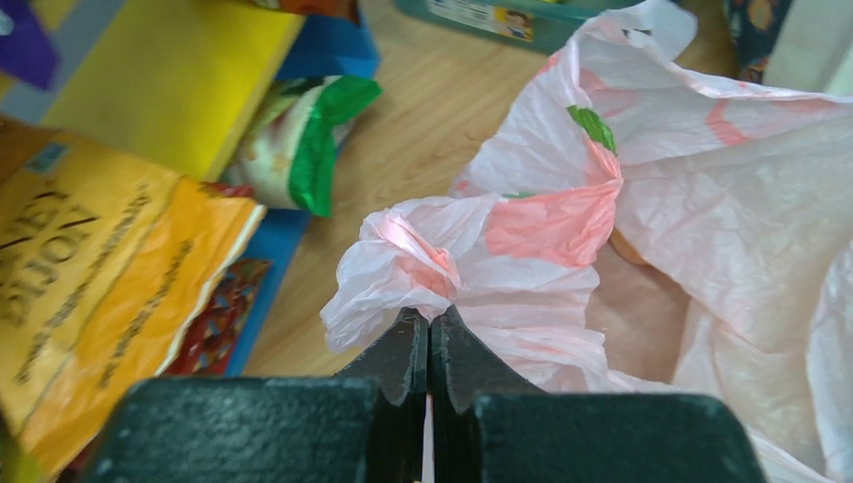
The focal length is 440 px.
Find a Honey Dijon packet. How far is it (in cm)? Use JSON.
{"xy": [123, 238], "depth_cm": 25.8}
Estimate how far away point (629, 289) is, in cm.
36.0
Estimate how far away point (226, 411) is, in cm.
3.2
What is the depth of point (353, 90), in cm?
42.1
